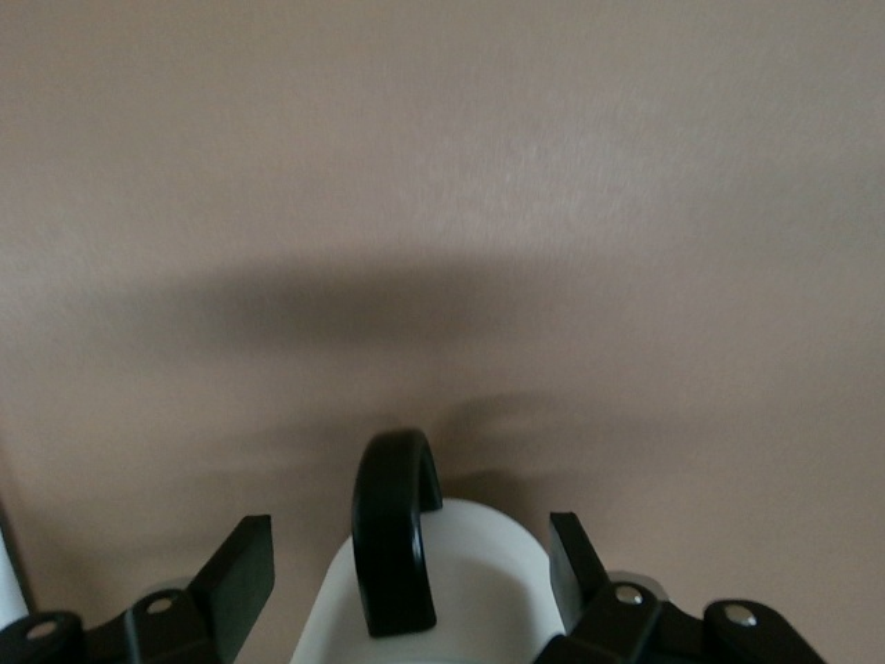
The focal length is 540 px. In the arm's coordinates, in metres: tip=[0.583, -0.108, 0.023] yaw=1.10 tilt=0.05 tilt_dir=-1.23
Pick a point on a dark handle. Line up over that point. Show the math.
Dark handle: pixel (394, 548)
Spot straight below the gripper: (410, 529)
Gap right in the picture ~ 0.001 m
Gap up in the picture ~ 0.016 m (measured parallel to the ground, though from here the point appears below the landing spot)
Picture right, in the arm's axes = (cos(yaw), sin(yaw)) = (cos(1.10), sin(1.10)) = (0.454, 0.891)
Picture up, in the arm's axes = (-sin(yaw), cos(yaw)) = (-0.891, 0.454)
Move = gap right * picture right + gap up * picture up = 0.001 * (0.454, 0.891) + 0.016 * (-0.891, 0.454) = (-0.014, 0.008) m
New position = tip + move = (0.583, -0.108) + (-0.014, 0.008) = (0.569, -0.100) m
Distance to move = sqrt((-0.014)**2 + 0.008**2) = 0.016 m
Lined up to begin with (within 0.02 m)? 0.016 < 0.02, so yes
